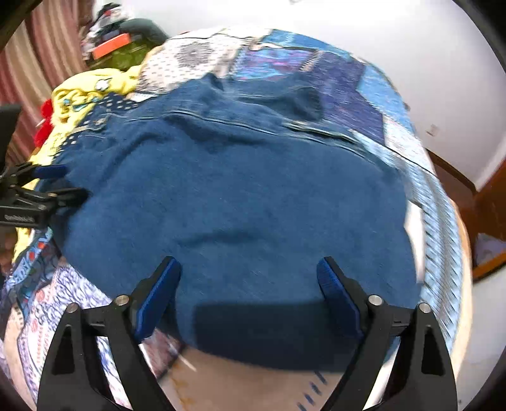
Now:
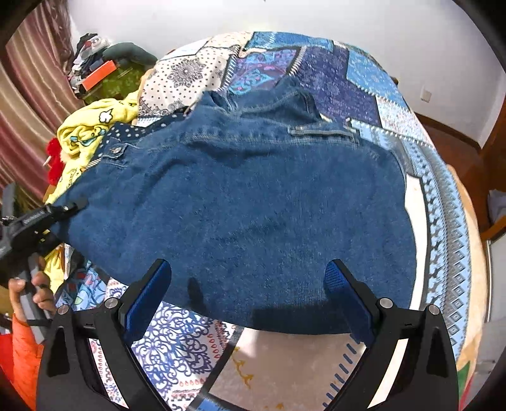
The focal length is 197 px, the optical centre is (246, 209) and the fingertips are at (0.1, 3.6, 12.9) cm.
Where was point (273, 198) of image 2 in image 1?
[258, 196]
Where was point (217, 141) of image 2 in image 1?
[199, 118]
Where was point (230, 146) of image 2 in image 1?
[214, 128]
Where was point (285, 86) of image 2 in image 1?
[292, 80]
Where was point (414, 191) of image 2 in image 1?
[414, 218]
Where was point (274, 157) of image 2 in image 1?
[263, 149]
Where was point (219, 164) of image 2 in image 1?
[197, 147]
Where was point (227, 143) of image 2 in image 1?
[211, 123]
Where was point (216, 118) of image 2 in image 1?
[206, 94]
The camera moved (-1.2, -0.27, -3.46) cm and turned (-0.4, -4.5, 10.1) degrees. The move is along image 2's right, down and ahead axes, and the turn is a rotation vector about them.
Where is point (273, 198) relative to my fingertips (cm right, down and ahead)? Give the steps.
Match in image 1: (258, 196)
Lens distortion: small
With the camera's turn undone = (258, 196) rotated by (0.4, 4.5, -10.1) degrees = (271, 191)
Disparity in y = 191 − 198 = -7 px, too small to triangulate
Estimated depth ≈ 18.5 cm
Right of the camera = (x − centre x) × depth / focal length = (273 − 246) × 18.5 / 197 = 2.5 cm
Down from the camera = (y − centre y) × depth / focal length = (198 − 209) × 18.5 / 197 = -1.0 cm
Offset = (right, down, depth) − fingertips = (2.5, -1.0, 18.5) − (0.1, 3.6, 12.9) = (2.4, -4.6, 5.6) cm
Between the fingers? no
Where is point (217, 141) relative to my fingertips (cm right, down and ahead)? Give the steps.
Match in image 1: (199, 118)
Lens distortion: too large to triangulate
Estimated depth ≈ 20.8 cm
Right of the camera ≈ -3.2 cm
Down from the camera ≈ -7.6 cm
Offset = (right, down, depth) − fingertips = (-3.2, -7.6, 20.8) − (0.1, 3.6, 12.9) = (-3.3, -11.2, 7.9) cm
Between the fingers? no
